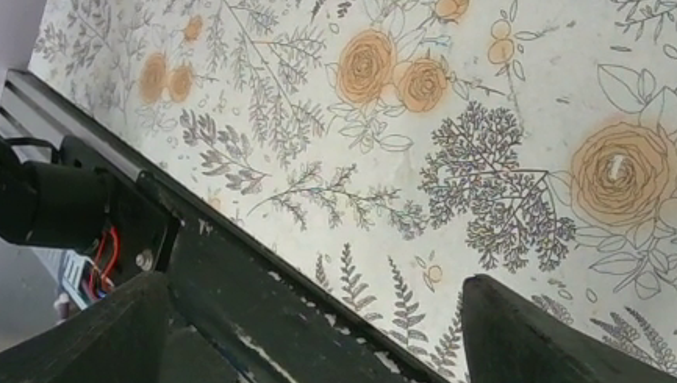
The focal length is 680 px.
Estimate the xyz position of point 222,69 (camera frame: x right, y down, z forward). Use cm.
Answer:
(-7.6, -8.0, 44.5)

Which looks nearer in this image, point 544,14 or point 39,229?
point 544,14

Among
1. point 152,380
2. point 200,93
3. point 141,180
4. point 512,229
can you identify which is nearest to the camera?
point 152,380

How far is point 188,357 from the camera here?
0.420 meters

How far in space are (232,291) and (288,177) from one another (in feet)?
0.261

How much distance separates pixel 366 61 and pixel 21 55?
53.2 cm

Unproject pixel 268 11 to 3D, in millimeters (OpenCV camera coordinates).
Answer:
(-44, -111, 419)

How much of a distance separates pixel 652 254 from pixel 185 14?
0.364m

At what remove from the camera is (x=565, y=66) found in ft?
0.911

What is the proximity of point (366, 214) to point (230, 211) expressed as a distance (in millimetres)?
113

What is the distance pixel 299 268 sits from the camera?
36.7 centimetres

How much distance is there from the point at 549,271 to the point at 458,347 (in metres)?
0.053

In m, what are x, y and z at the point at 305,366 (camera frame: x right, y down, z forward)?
(-0.018, 0.092, 0.354)

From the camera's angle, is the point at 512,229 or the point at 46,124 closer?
the point at 512,229

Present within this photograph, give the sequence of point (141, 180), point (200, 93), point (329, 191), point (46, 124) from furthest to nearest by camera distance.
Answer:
1. point (46, 124)
2. point (141, 180)
3. point (200, 93)
4. point (329, 191)

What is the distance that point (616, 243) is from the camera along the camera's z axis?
253 millimetres

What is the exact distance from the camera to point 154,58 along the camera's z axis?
20.02 inches

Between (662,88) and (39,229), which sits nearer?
(662,88)

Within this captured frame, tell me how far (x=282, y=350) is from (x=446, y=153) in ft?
0.468

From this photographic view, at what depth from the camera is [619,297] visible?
0.249 m

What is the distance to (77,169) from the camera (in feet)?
1.637

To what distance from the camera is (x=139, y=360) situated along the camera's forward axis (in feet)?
0.415

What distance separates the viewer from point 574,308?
0.260 m
